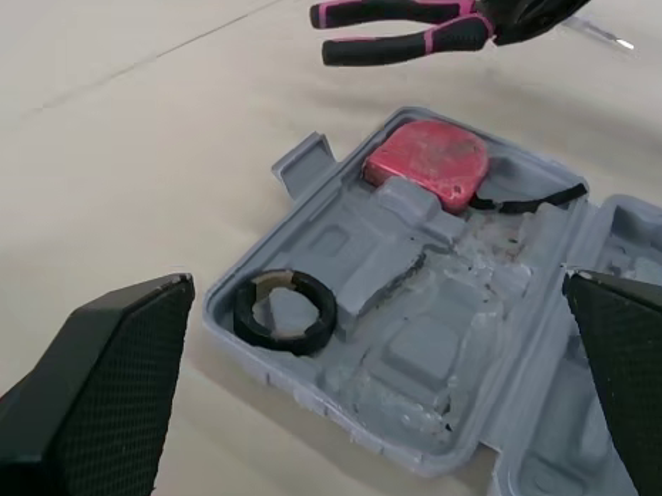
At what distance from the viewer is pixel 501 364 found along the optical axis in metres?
0.227

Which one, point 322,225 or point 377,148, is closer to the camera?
point 322,225

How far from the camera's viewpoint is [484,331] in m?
0.245

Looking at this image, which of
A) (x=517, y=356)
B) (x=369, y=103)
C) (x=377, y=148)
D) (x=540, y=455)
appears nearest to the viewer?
(x=540, y=455)

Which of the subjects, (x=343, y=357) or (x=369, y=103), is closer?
(x=343, y=357)

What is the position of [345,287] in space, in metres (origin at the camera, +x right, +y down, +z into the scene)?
(0.006, 0.018, 0.250)

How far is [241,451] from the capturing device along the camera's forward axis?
0.671ft

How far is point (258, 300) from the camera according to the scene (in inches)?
9.53

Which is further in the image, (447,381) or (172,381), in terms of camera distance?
(447,381)

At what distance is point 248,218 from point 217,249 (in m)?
0.028

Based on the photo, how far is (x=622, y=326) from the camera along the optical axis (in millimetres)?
85

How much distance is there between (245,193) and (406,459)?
170 millimetres

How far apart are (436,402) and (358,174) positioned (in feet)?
0.458

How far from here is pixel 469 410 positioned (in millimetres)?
215

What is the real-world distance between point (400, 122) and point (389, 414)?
0.629 feet

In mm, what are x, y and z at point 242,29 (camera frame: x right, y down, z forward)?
(-71, -174, 444)

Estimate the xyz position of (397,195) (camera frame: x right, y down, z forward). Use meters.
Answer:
(0.034, -0.028, 0.295)

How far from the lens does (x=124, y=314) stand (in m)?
0.076

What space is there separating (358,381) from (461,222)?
11.1cm

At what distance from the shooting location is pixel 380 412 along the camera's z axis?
21.3 centimetres

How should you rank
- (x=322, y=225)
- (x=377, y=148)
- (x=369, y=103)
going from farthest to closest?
(x=369, y=103) > (x=377, y=148) > (x=322, y=225)

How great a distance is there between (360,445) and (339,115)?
0.749 ft

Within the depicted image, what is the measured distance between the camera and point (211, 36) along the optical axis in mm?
431
